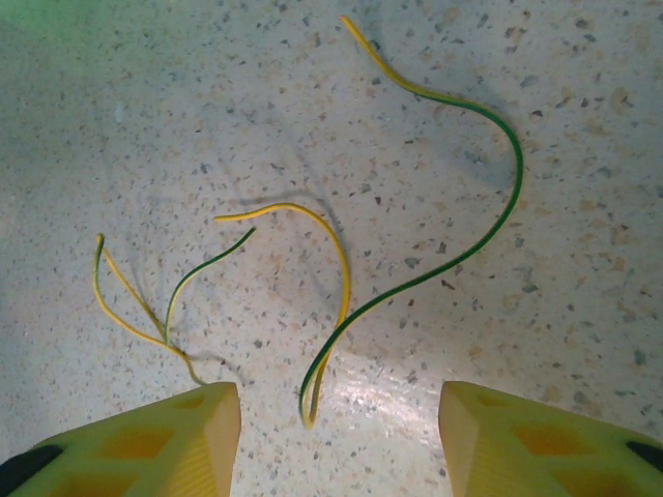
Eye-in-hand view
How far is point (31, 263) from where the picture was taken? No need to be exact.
Roughly 27 centimetres.
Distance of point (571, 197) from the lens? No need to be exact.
About 9 centimetres.
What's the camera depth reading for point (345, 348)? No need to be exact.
Its depth is about 13 centimetres.
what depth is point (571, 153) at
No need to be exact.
It's about 9 centimetres away.
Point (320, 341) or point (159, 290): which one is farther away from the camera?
That would be point (159, 290).
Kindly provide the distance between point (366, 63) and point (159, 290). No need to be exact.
Just about 14 centimetres.
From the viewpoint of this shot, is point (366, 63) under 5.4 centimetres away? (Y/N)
N.
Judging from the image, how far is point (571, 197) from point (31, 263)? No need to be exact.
Straight line: 32 centimetres.
